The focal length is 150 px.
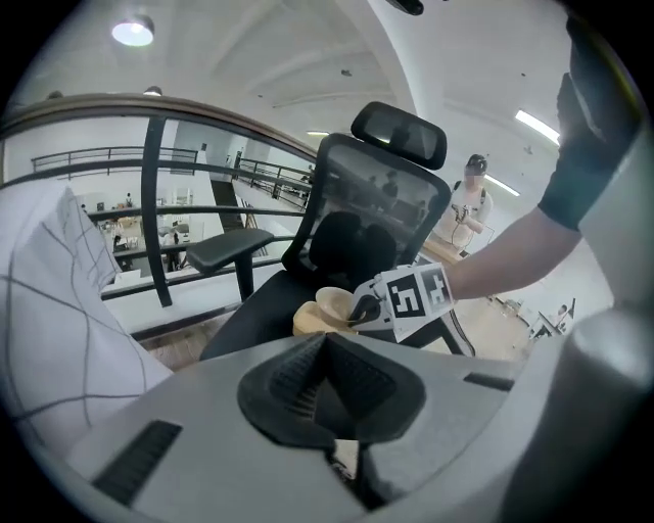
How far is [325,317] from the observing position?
30.5 centimetres

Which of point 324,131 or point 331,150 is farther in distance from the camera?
point 324,131

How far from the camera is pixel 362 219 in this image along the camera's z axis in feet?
1.740

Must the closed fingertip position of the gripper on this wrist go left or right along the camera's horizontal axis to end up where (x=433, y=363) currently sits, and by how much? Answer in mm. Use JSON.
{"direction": "right", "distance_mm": 37}

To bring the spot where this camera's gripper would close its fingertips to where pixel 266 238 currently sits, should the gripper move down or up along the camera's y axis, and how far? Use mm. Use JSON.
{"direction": "up", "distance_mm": 106}

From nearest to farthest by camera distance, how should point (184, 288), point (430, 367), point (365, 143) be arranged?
point (430, 367)
point (365, 143)
point (184, 288)

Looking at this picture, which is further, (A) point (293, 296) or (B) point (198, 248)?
(A) point (293, 296)

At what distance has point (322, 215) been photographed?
0.547 meters

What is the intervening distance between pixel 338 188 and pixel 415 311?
0.477 meters

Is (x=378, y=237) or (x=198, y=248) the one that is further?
(x=378, y=237)

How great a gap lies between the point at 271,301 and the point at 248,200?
5.319 m

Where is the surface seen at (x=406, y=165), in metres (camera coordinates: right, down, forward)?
(0.294, -0.336, 0.469)

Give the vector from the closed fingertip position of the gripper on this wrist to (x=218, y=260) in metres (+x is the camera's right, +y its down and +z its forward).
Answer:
(-0.196, -0.049, 0.128)

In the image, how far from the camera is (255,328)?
13.21 inches

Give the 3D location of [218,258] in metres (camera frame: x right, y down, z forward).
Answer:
(-0.190, 0.001, 0.241)

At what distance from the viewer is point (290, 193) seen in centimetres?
403.1

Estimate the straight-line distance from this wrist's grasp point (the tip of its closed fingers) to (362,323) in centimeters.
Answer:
18.8

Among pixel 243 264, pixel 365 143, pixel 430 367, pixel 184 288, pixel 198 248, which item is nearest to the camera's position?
pixel 430 367

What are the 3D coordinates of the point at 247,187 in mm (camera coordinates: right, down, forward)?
(-2707, -2495, 4770)

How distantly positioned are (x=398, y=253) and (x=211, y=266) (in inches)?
21.97

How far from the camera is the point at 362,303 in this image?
0.923ft

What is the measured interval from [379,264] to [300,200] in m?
3.743

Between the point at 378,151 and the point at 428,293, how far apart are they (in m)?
0.536

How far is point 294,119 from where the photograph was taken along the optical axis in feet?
15.217

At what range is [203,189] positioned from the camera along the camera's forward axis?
10.641ft

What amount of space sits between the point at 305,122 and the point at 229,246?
22.575 feet

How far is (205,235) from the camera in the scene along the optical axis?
3385mm
